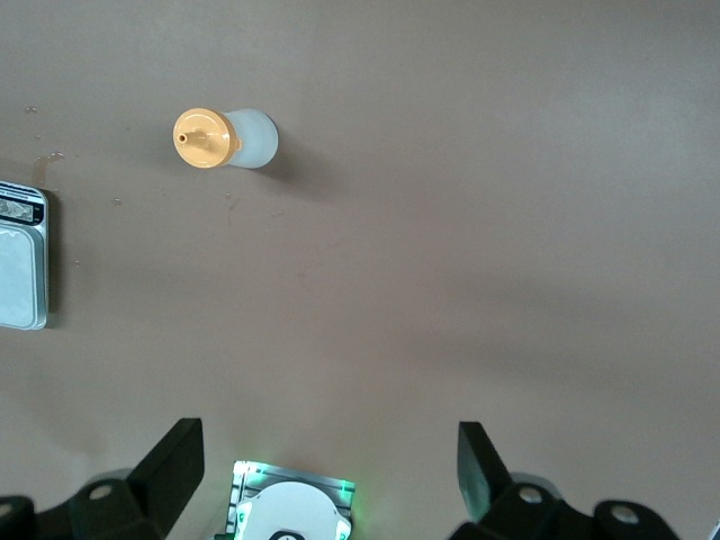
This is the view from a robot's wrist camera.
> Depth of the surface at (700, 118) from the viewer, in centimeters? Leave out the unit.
52.0
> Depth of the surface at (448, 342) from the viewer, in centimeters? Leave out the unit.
61.8
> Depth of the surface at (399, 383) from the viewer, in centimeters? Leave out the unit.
64.0
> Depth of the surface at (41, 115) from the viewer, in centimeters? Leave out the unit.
54.9
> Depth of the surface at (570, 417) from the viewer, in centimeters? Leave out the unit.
64.5
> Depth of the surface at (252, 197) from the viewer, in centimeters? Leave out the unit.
56.9
